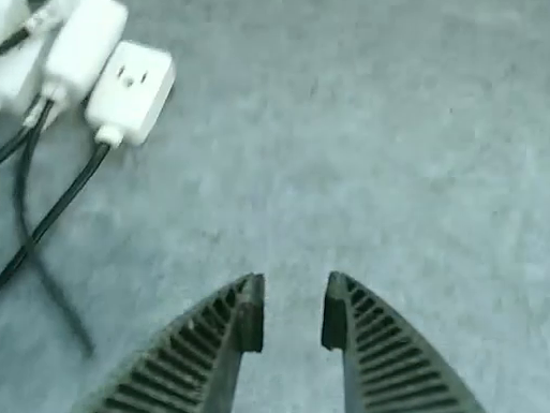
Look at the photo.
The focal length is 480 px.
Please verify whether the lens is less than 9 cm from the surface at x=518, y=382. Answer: no
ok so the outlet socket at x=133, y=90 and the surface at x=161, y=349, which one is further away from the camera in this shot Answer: the outlet socket at x=133, y=90
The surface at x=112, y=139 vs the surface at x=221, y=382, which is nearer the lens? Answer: the surface at x=221, y=382
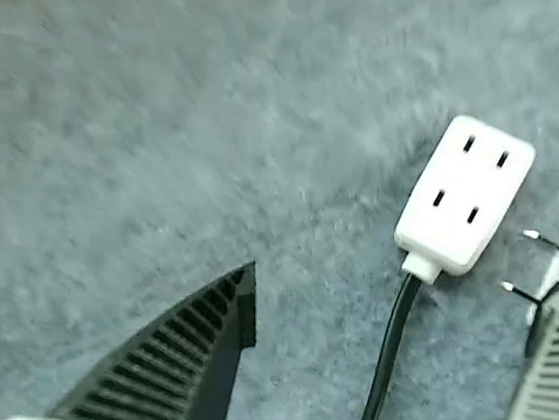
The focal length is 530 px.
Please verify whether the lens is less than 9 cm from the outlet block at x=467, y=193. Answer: no
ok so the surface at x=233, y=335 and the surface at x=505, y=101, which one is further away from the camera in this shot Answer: the surface at x=505, y=101
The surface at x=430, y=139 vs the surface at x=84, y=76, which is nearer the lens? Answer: the surface at x=430, y=139
